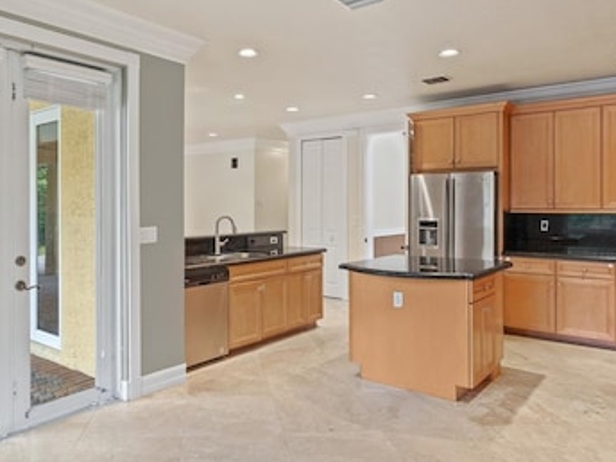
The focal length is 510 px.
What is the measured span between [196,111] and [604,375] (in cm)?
501

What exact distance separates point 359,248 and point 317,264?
1.66 meters

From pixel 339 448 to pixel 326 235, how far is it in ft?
15.0

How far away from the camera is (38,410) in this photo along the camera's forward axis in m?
2.91

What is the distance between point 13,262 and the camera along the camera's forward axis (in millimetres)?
2757

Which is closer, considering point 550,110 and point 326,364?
point 326,364

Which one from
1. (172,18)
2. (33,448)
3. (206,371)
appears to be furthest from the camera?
(206,371)

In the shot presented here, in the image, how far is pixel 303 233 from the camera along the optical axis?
7448mm

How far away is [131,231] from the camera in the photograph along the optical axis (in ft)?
10.8

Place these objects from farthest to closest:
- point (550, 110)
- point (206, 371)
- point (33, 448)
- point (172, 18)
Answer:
point (550, 110) → point (206, 371) → point (172, 18) → point (33, 448)

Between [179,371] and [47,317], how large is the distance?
1.08 metres

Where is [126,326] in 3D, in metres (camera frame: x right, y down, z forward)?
(-1.22, 0.64, 3.31)

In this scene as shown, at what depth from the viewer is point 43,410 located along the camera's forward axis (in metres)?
2.95

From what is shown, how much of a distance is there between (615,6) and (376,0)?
1466mm

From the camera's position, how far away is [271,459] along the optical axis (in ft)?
8.71

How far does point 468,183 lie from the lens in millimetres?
5355

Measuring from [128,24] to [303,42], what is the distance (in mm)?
1267

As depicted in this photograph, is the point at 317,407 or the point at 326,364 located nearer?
the point at 317,407

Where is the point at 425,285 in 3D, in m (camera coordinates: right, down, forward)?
(0.77, 0.37, 3.58)

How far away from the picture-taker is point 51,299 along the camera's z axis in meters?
3.04

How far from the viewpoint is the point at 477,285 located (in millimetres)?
3594

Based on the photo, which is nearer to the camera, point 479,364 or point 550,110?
point 479,364

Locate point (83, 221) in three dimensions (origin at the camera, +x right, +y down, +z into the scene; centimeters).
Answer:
(-149, -6, 324)
